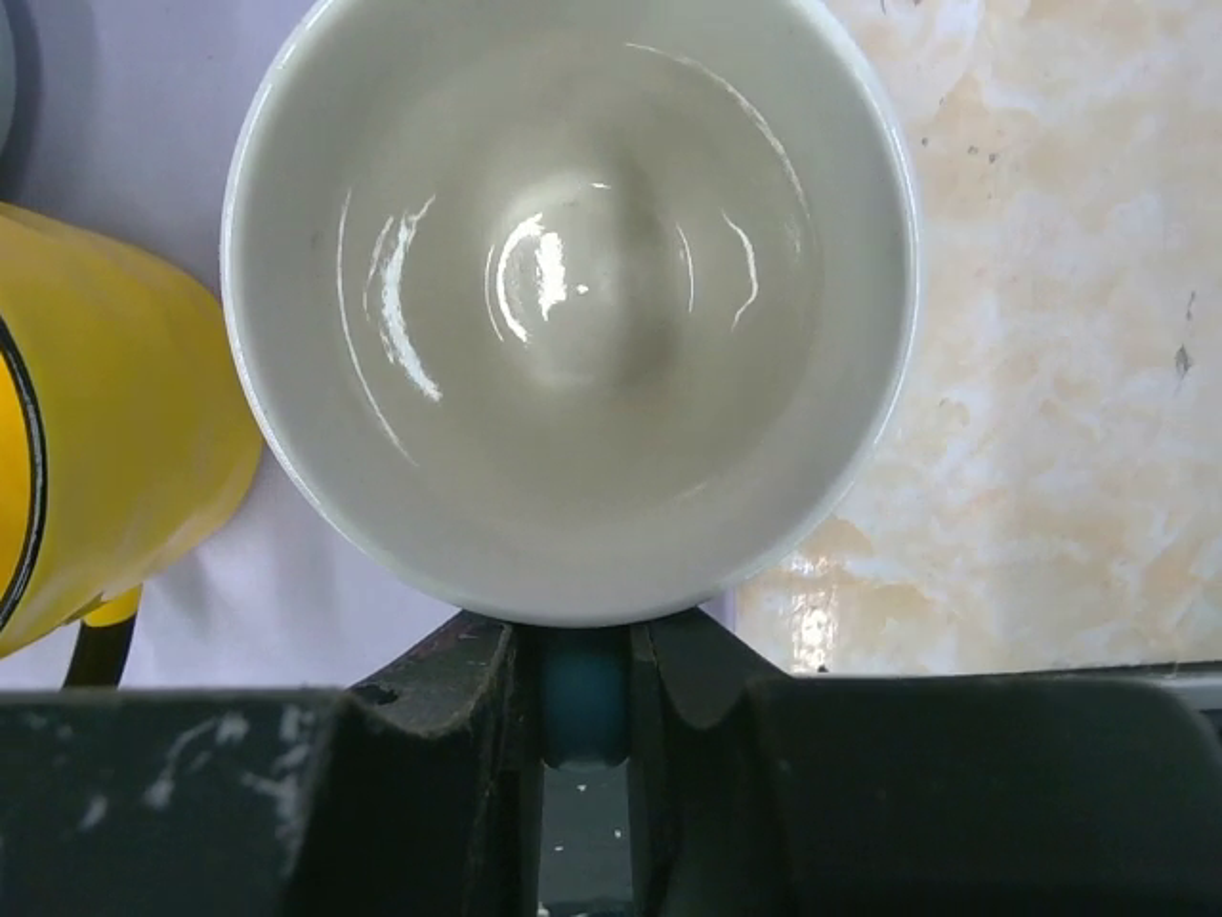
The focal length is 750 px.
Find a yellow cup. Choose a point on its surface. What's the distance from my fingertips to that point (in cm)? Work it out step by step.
Where the fingertips would meet: pixel (591, 566), depth ~ 14.9 cm
Yellow cup: pixel (96, 478), depth ~ 12.0 cm
Forward = object depth - fingertip depth = 12.0 - 14.9 = -2.9 cm
Right of the fingertips ~ -8.0 cm
Down from the fingertips ~ -1.8 cm
Straight-line distance = sqrt(forward**2 + right**2 + down**2) = sqrt((-2.9)**2 + (-8.0)**2 + (-1.8)**2) = 8.7 cm
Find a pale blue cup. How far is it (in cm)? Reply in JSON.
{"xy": [569, 287], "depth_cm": 14.5}
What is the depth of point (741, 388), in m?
0.123
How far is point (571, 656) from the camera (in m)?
0.104
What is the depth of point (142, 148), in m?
0.183
